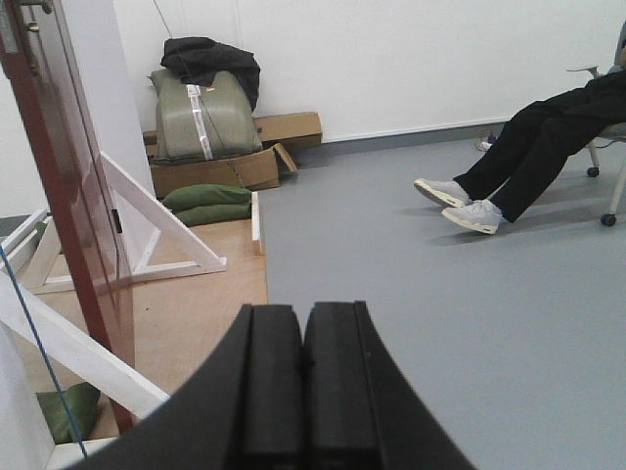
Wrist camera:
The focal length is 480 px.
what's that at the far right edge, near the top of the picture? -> it's part of a chair with someone sitting in it.
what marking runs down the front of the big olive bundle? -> there's a pale vertical stripe running down it.
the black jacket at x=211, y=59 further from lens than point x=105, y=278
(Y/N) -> Y
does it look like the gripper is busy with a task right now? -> no, the gripper looks empty and isn't handling anything, so no task is clear.
